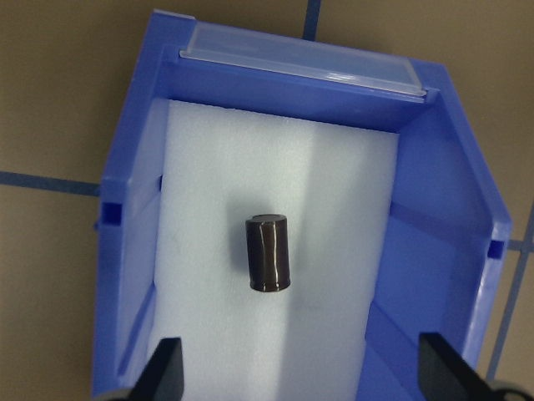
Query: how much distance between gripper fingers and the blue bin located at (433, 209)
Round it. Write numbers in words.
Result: Fifteen centimetres
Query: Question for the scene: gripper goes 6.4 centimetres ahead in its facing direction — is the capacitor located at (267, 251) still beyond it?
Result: Yes
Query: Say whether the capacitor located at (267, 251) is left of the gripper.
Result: Yes
